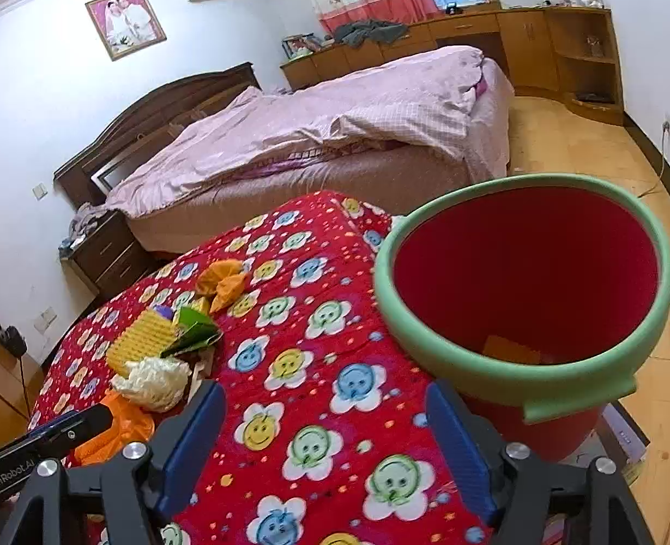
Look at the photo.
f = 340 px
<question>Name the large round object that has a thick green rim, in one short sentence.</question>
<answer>It is a bucket or bin.</answer>
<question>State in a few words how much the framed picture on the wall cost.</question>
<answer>Can't tell from the photo.</answer>
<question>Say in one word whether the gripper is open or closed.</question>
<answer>Open</answer>
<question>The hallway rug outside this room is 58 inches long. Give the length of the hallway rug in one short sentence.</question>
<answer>The hallway rug is 58 inches long.</answer>
<question>Pixel [609, 263] and pixel [169, 223]: which is further from the camera? Format: JSON</question>
<answer>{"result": "pixel [169, 223]"}</answer>
<question>how about the red bucket located at [536, 281], is it farther than 770 millimetres from the camera
Format: JSON</question>
<answer>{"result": false}</answer>
